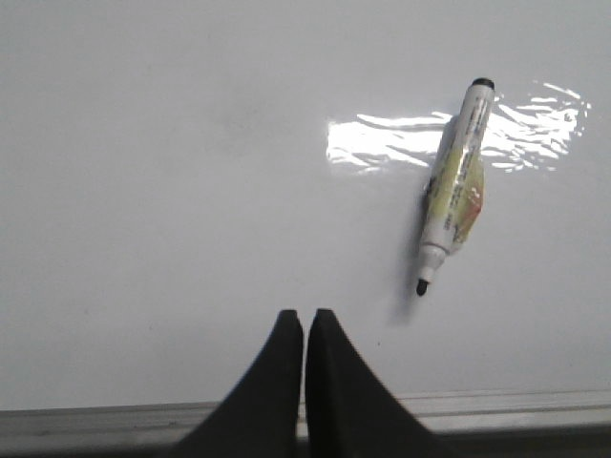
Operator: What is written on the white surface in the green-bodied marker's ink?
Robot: The marker's body is mostly white rather than green, and no writing is visible on the surface.
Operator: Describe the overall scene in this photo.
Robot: A mostly white marker with black ends rests at a slant against a glossy white surface, with a yellowish and reddish item partly hidden behind it. Bright light reflects off the surface near the marker, and a pale strip runs along the bottom edge. Two dark gripper fingers reach up from the bottom of the view.
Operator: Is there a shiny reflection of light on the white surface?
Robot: Yes, there is.
Operator: Point 500,281 closer than 100 mm to the lens?
Robot: No.
Operator: So is the uncapped white marker at pixel 455,189 further from the camera than 480 mm, would you say?
Robot: No.
Operator: Could you check which is nearer to the camera, point 345,347 or point 263,221?
Robot: point 345,347
